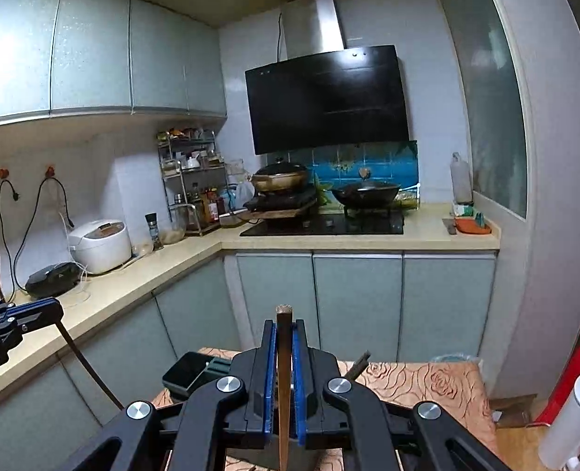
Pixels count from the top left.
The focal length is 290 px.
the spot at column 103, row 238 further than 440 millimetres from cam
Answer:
yes
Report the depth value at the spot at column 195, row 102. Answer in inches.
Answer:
56.2 inches
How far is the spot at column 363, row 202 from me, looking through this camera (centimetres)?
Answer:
120.9 centimetres
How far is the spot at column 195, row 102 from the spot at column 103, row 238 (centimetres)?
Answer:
89.6 centimetres
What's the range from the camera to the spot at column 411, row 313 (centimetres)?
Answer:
106.5 centimetres
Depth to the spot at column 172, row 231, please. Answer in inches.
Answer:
54.9 inches
